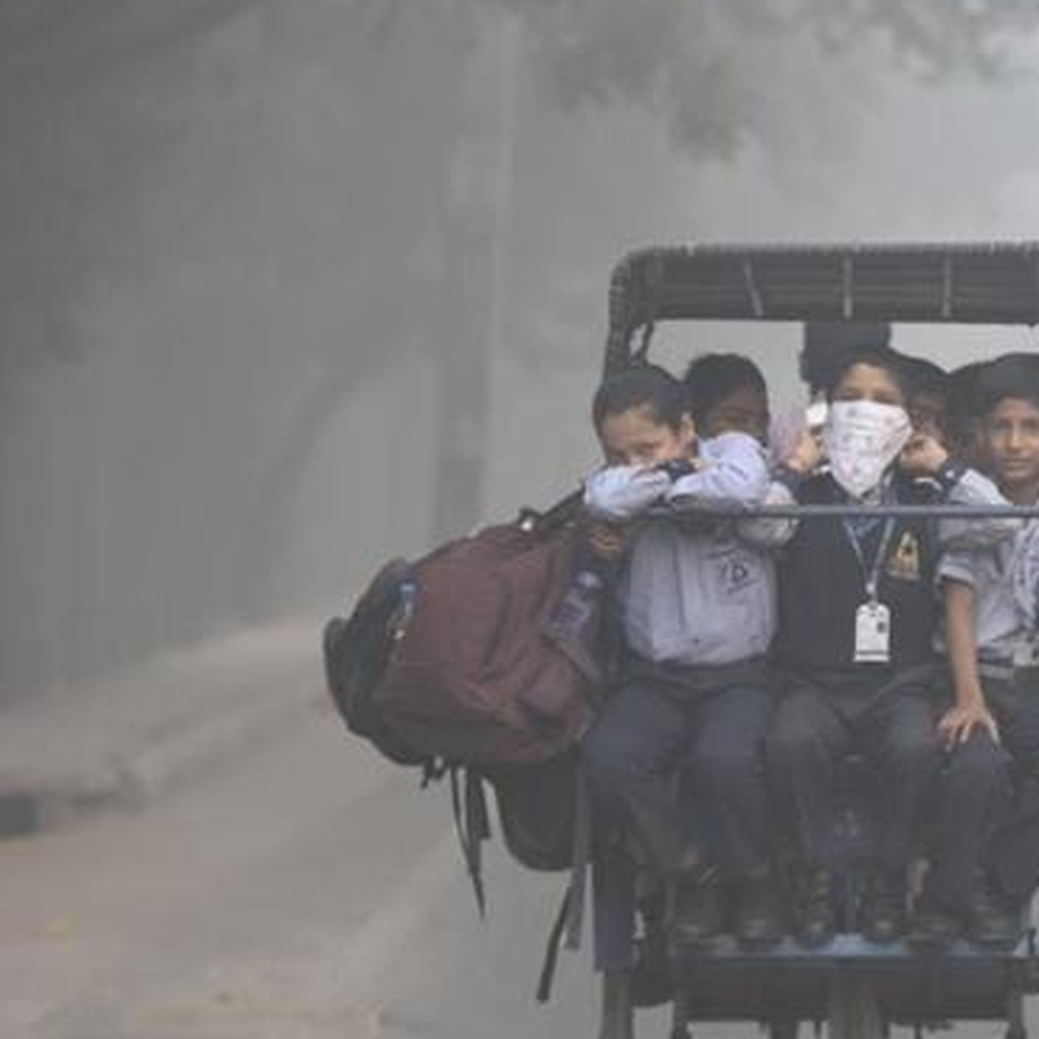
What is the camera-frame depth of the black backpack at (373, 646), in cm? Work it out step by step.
Opposite edges: (394, 559), (408, 767)
True size across the view ≈ 38.1 cm
Size in the image = √((408 − 394)² + (767 − 559)²) = 208 px
Focal length ≈ 6280 px
Depth = focal length × true size / size in the image = 6280 × 38.1 / 208 = 1150.3 cm
